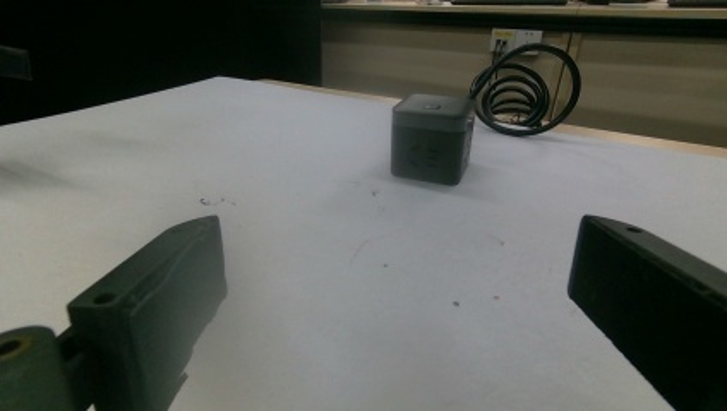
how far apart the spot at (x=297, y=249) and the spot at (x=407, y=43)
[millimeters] 1531 millimeters
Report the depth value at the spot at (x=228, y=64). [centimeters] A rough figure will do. 107 centimeters
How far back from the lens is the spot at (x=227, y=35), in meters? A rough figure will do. 1.05 meters
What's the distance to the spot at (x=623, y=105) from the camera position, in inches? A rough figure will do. 51 inches
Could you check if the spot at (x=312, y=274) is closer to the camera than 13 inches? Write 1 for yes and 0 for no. 1
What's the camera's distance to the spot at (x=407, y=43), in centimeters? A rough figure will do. 157 centimeters
